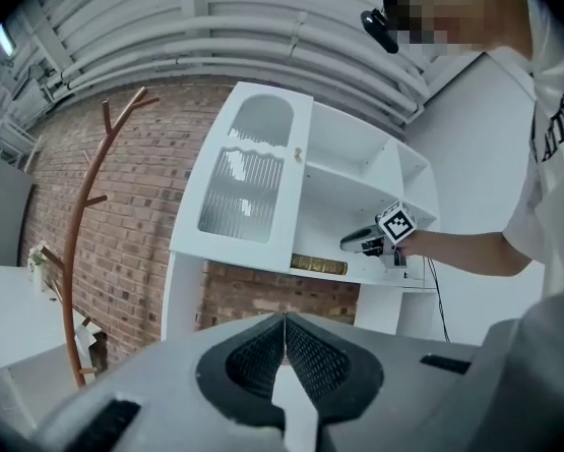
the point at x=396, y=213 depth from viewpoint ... 296 millimeters
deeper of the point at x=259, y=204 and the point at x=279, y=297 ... The point at x=279, y=297
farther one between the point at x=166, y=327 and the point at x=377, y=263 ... The point at x=377, y=263
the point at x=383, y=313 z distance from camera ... 451 millimeters
